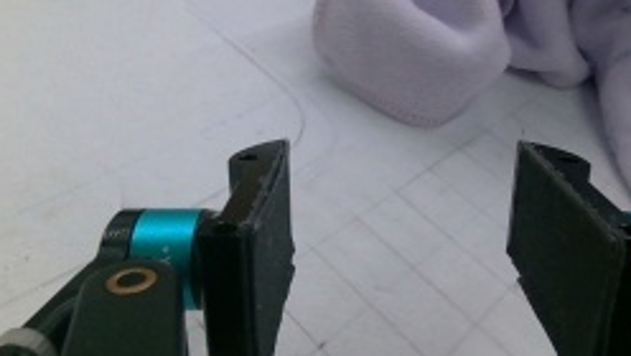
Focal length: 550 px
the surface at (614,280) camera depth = 0.069 m
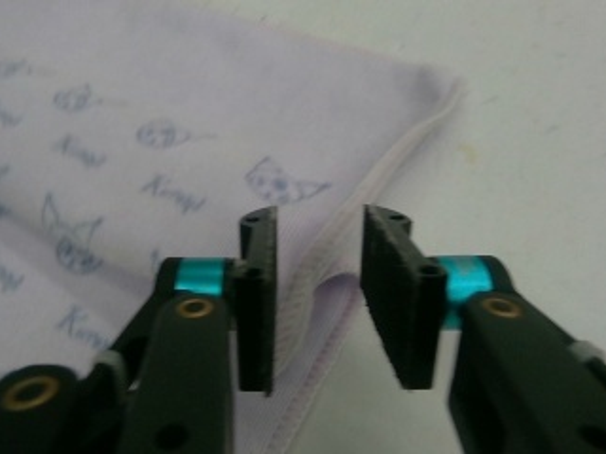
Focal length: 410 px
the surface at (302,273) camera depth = 0.114 m
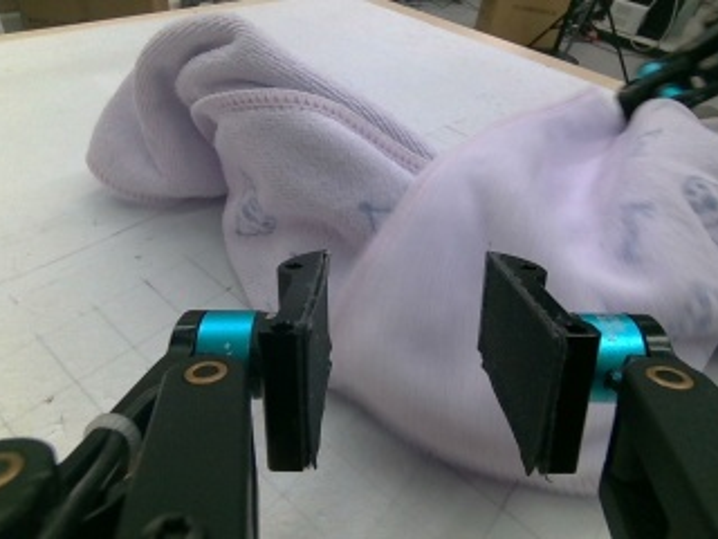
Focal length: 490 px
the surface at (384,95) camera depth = 0.345 m
